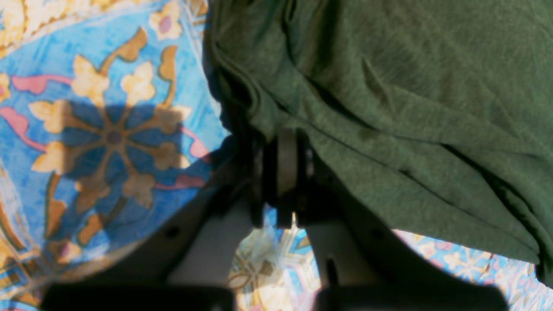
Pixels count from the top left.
Point to the T-shirt, then give the depth in centimetres.
Answer:
(x=410, y=108), 13.1 centimeters
